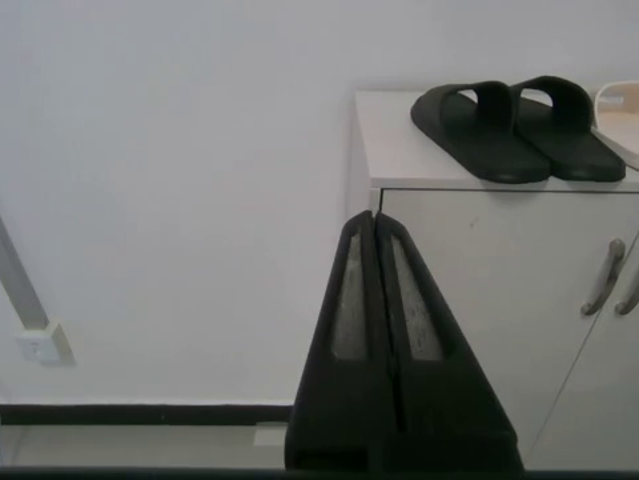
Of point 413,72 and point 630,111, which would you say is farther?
point 413,72

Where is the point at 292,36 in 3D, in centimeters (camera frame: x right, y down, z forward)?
(-3.4, -25.2, 53.7)

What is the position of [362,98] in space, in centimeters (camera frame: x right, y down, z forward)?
(5.3, -17.4, 52.9)

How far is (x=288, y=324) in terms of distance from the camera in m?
0.781

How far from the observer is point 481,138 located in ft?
1.210

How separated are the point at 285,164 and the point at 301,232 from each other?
4.44 inches

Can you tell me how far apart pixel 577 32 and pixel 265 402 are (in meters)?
0.834

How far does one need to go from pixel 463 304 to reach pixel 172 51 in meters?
0.459

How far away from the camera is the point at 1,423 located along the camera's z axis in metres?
0.920

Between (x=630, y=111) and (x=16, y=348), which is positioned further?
(x=16, y=348)

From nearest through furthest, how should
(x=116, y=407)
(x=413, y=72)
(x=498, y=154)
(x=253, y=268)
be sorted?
(x=498, y=154) → (x=413, y=72) → (x=253, y=268) → (x=116, y=407)

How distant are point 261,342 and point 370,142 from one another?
52.5 cm

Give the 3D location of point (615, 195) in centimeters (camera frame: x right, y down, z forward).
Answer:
(24.5, -3.7, 34.4)

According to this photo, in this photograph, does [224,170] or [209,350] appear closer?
[224,170]

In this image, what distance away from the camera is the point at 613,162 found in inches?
13.19

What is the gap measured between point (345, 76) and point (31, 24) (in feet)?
1.262

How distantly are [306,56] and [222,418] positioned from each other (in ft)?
2.392

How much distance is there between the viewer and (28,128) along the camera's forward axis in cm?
59.4

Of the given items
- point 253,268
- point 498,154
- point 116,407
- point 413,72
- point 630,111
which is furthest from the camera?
point 116,407

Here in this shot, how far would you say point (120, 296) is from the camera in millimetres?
746

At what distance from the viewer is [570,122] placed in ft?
1.346

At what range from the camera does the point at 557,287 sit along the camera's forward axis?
15.65 inches

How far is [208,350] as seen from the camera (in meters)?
0.817
